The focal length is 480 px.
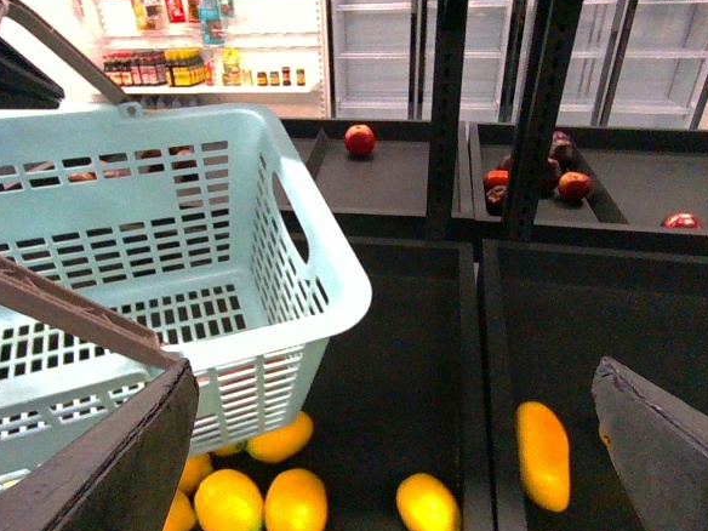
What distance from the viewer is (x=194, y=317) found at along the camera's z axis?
0.500m

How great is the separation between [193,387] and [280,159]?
326 millimetres

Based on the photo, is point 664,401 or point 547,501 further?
point 547,501

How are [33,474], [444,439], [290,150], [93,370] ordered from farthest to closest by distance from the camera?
1. [444,439]
2. [290,150]
3. [93,370]
4. [33,474]

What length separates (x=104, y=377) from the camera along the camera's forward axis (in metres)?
0.233

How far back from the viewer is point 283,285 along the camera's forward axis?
0.422m

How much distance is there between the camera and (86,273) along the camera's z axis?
0.490 m

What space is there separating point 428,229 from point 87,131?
0.615 meters

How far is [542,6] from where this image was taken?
2.422ft

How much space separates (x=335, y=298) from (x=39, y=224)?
12.55 inches

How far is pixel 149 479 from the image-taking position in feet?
0.264

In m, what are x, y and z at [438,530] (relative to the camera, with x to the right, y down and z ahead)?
(0.081, 0.255, 0.465)

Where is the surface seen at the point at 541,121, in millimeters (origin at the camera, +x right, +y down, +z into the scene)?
(312, -240, 805)

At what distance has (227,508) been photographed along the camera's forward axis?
17.74 inches

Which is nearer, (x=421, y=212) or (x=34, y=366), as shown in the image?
(x=34, y=366)

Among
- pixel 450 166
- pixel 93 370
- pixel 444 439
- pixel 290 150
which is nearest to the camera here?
pixel 93 370

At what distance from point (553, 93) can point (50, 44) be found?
2.318ft

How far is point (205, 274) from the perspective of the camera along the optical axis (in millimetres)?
533

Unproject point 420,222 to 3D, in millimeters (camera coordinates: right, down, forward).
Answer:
(124, -81, 914)

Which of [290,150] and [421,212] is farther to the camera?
[421,212]

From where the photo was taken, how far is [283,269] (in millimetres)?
412

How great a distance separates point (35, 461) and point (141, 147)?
0.275 metres

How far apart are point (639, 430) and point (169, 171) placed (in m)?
0.456
